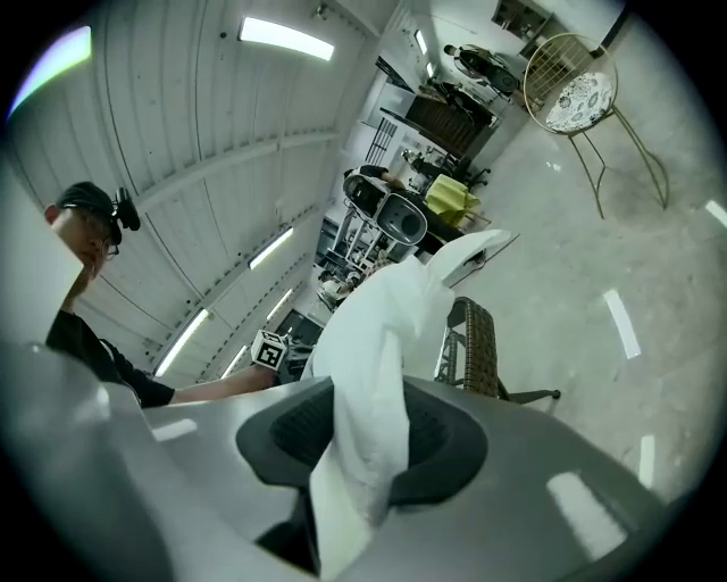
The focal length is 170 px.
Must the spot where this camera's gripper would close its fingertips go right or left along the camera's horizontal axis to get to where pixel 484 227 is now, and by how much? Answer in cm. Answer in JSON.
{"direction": "right", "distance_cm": 132.0}

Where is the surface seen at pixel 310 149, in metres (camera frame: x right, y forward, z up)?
(-0.967, 2.555, 2.649)

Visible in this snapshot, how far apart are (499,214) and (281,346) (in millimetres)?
2112

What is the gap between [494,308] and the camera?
982mm

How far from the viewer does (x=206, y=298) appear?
87.69 inches

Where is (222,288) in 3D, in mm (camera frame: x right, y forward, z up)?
(-2363, 2404, 77)

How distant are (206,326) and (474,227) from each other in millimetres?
4648

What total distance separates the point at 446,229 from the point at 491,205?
40.23 inches

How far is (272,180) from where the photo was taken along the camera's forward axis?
228.8 centimetres

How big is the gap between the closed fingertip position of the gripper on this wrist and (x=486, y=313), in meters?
0.307

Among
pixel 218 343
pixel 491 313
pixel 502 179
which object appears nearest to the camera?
pixel 491 313

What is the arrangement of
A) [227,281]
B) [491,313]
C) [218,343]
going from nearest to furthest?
[491,313]
[227,281]
[218,343]

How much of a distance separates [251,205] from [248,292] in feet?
6.836

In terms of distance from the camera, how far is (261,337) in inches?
15.17

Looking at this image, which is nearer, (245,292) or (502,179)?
(502,179)

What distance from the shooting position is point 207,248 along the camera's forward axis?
73.70 inches

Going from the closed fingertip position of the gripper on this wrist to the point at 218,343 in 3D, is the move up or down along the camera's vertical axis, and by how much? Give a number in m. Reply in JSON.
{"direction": "down", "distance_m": 1.140}

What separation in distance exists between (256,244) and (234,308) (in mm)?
1555

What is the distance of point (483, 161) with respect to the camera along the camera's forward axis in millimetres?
2100

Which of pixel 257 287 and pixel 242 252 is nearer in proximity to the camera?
pixel 242 252

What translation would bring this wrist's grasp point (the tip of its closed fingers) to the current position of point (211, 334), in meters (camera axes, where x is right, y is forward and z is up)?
(-3.149, 2.739, -0.825)

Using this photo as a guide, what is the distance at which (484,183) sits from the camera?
6.481 feet

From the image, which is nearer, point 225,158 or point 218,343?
point 225,158

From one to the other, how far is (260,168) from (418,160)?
254.0cm

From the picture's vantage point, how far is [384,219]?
1.388 metres

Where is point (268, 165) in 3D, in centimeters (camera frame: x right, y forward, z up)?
(-140.1, 201.3, 189.3)

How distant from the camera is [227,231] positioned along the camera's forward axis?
6.834ft
